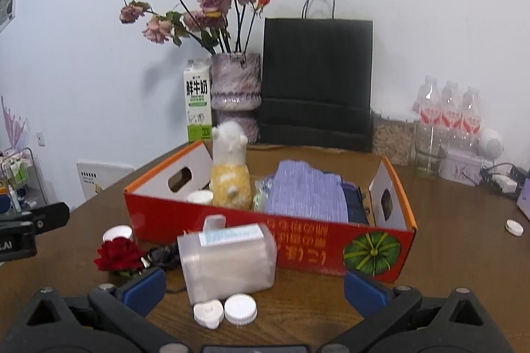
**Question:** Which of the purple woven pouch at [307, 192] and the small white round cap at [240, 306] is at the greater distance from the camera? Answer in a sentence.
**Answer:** Of the purple woven pouch at [307, 192] and the small white round cap at [240, 306], the one sitting further away is the purple woven pouch.

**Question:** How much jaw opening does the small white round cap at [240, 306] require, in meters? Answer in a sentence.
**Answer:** The small white round cap at [240, 306] is approximately 0.029 meters in width.

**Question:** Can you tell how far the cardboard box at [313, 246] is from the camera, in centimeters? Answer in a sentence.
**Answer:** Looking through the camera, the cardboard box at [313, 246] is about 26.7 centimeters away.

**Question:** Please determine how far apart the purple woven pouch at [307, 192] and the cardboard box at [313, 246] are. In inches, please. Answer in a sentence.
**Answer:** A straight line from the purple woven pouch at [307, 192] to the cardboard box at [313, 246] would be 3.3 inches long.

